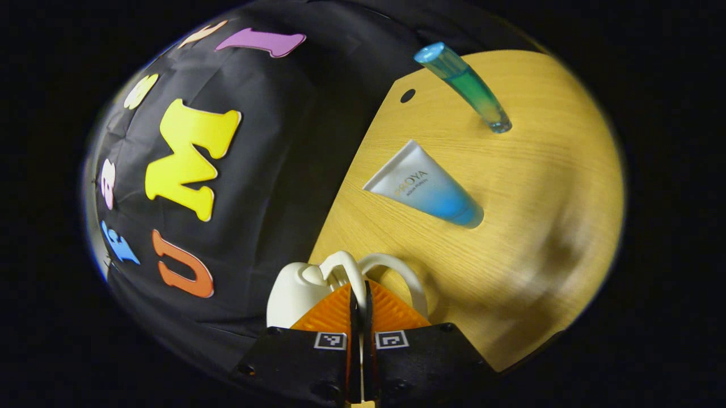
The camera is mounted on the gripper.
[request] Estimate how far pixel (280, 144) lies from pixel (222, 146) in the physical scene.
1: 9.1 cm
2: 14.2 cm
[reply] 2
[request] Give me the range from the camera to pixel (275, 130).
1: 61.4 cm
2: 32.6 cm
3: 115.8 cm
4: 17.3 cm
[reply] 2
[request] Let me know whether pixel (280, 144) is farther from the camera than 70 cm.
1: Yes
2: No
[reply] 2
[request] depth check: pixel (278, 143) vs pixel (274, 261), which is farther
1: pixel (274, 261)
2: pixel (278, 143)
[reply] 1
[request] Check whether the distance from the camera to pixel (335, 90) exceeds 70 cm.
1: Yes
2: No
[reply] 2
